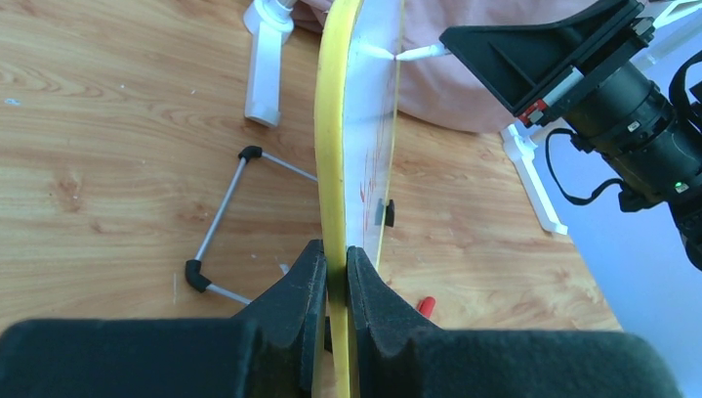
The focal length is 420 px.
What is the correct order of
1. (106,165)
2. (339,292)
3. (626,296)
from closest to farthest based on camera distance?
(339,292) → (106,165) → (626,296)

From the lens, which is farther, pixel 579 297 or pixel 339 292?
pixel 579 297

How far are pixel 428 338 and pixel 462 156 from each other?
2.203 ft

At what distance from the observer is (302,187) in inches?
16.55

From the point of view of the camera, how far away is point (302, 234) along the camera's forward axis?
0.387 metres

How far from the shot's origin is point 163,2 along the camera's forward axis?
44.0 cm

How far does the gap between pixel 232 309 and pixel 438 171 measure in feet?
1.262

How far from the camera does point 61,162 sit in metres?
0.285

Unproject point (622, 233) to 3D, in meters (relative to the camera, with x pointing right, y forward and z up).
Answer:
(0.493, 0.774, -0.062)

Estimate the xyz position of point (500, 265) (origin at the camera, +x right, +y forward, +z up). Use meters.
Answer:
(0.201, 0.574, -0.090)

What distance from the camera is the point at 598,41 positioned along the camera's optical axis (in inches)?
11.13

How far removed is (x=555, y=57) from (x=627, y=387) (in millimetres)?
316

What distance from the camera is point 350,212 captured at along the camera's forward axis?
0.142 meters

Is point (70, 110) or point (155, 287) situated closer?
point (155, 287)

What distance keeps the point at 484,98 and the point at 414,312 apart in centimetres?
53.7

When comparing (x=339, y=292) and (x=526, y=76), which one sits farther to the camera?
(x=526, y=76)

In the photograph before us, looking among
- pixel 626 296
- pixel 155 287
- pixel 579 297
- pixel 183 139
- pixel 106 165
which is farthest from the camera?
pixel 626 296

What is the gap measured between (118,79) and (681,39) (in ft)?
2.864

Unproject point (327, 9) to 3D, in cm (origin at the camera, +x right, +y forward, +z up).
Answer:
(-2.9, 50.9, 22.9)

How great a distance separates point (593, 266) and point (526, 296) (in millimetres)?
322

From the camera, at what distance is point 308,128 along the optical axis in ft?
1.555

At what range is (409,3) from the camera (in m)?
0.493

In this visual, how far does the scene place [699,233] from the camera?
30.2 cm
